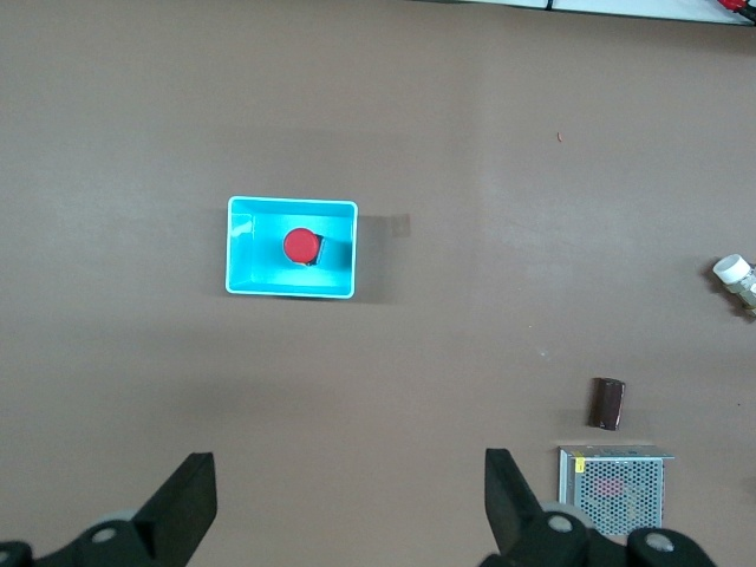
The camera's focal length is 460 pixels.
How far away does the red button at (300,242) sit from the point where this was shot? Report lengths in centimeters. about 49.3 centimeters
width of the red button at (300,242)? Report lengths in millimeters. about 36 millimeters
